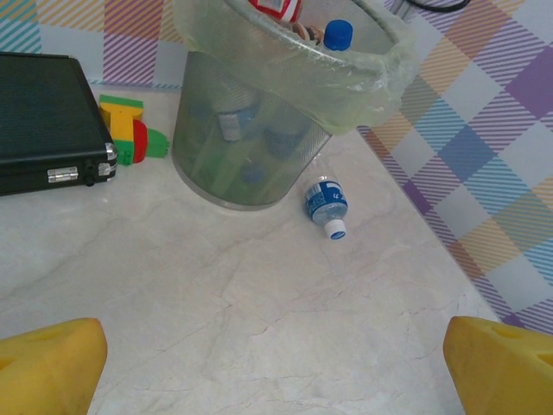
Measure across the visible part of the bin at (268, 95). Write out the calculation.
Actual size: about 28.1 cm
Opposite edges: (180, 105), (399, 105)
Apparent size = 399 - 180 = 219 px
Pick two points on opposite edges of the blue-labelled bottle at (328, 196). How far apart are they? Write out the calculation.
Actual size: about 6.2 cm
Opposite edges: (306, 205), (342, 191)
Apparent size = sqrt((342 - 306)^2 + (205 - 191)^2) = 39 px
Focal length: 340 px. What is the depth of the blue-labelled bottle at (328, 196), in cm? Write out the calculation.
Depth = focal length * actual size / apparent size = 340 * 6.2 / 39 = 54.1 cm
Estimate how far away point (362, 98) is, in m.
0.35
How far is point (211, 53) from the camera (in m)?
0.36
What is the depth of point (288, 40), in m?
0.31
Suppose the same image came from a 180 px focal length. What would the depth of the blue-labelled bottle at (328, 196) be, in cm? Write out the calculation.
Depth = focal length * actual size / apparent size = 180 * 6.2 / 39 = 28.6 cm
